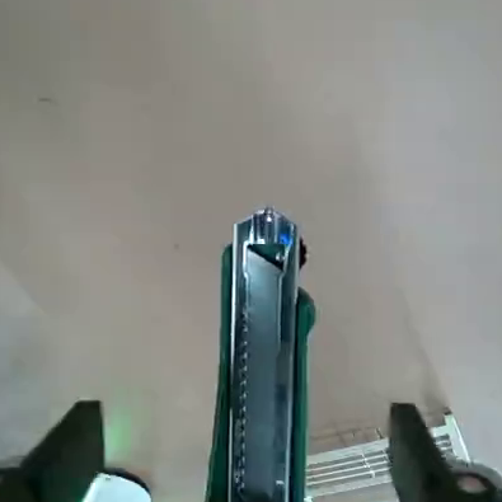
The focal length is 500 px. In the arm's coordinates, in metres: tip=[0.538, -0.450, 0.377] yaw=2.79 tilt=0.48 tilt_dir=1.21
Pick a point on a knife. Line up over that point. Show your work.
Knife: at (263, 373)
Spot straight below the gripper: (252, 373)
Gap right in the picture ~ 0.004 m
Gap up in the picture ~ -0.001 m
Picture right, in the arm's axes = (cos(yaw), sin(yaw)) = (cos(2.79), sin(2.79)) = (-0.939, 0.344)
Picture up, in the arm's axes = (-sin(yaw), cos(yaw)) = (-0.344, -0.939)
Move = gap right * picture right + gap up * picture up = 0.004 * (-0.939, 0.344) + (-0.001) * (-0.344, -0.939) = (-0.003, 0.002) m
Target = tip + move = (0.538, -0.450) + (-0.003, 0.002) = (0.535, -0.448) m
Distance to move = sqrt((-0.003)**2 + 0.002**2) = 0.004 m
Lined up before the move (within 0.02 m)? 0.004 < 0.02, so yes
